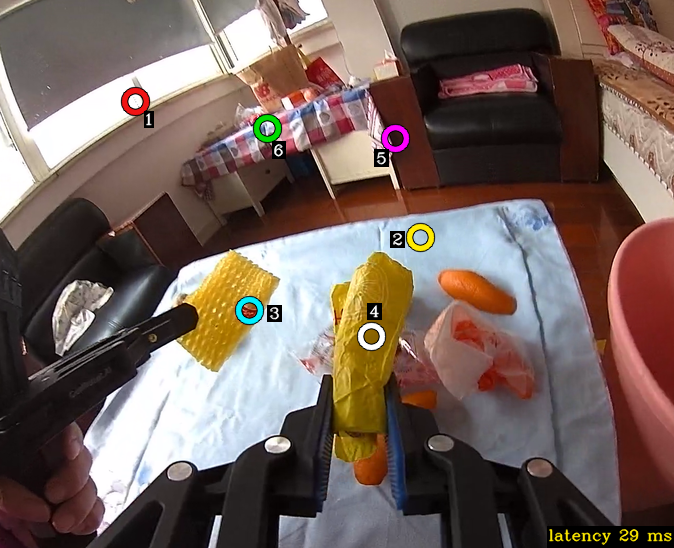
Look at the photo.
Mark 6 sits 5 ft from the camera.
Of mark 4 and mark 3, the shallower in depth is mark 4.
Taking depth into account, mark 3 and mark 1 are 7 ft apart.
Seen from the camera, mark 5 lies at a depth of 4 ft.
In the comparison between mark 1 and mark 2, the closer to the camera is mark 2.
